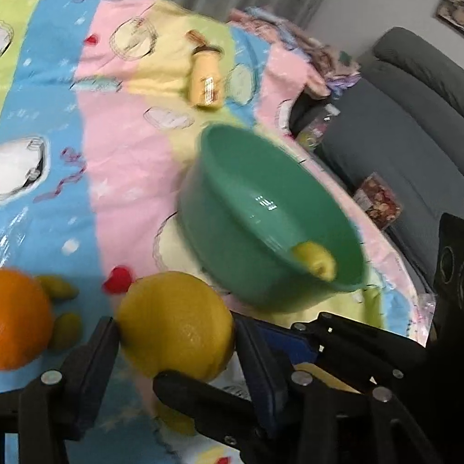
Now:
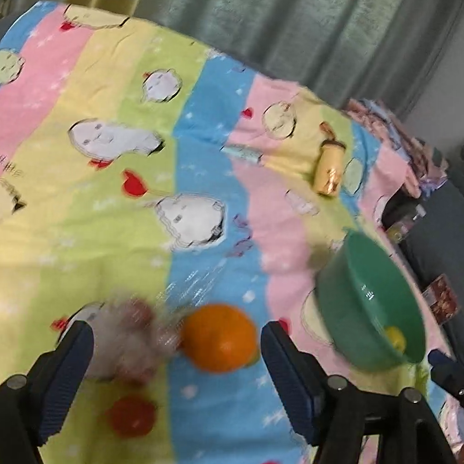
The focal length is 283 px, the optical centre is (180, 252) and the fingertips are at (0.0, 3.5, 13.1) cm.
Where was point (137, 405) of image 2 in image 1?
out of view
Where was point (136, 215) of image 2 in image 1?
out of view
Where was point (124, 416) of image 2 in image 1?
out of view
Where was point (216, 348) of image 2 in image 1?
out of view
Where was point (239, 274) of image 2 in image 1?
[55, 220]
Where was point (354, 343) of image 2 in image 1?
[242, 273]
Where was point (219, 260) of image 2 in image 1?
[22, 209]
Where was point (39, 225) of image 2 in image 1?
out of view
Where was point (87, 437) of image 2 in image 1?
out of view
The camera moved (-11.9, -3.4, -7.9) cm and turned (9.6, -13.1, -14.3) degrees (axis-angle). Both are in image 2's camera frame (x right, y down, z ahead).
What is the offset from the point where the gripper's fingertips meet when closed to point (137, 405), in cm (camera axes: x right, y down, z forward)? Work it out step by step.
Match in image 1: out of view, so can't triangulate
Depth ≈ 17.6 cm
Right of the camera ≈ -3.1 cm
Down from the camera ≈ 10.7 cm
Offset = (right, down, depth) − fingertips = (-3.1, 10.7, 17.6) − (0.0, 3.5, 13.1) = (-3.1, 7.2, 4.5) cm
Between the fingers? no
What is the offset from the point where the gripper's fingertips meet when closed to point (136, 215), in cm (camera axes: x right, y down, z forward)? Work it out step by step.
Match in image 1: out of view, so can't triangulate
Depth ≈ 32.0 cm
Right of the camera ≈ -5.1 cm
Down from the camera ≈ -4.3 cm
Offset = (right, down, depth) − fingertips = (-5.1, -4.3, 32.0) − (0.0, 3.5, 13.1) = (-5.1, -7.8, 18.9) cm
Between the fingers? no
